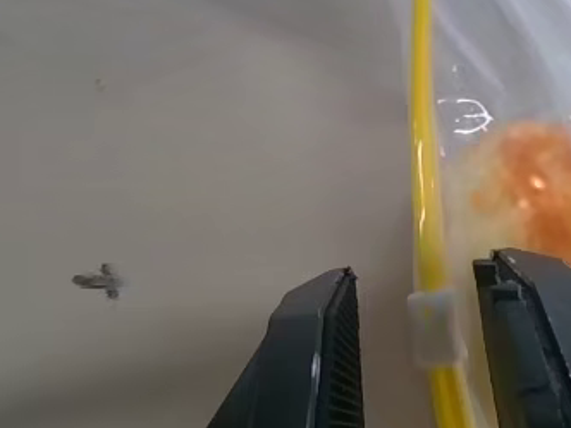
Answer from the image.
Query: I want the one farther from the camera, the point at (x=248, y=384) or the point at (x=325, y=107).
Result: The point at (x=325, y=107)
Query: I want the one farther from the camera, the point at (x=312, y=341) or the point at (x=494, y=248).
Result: The point at (x=494, y=248)
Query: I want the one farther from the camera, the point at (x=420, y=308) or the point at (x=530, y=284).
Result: The point at (x=420, y=308)
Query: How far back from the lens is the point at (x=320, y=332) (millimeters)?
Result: About 77 mm
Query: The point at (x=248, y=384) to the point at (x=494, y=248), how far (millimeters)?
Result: About 59 mm
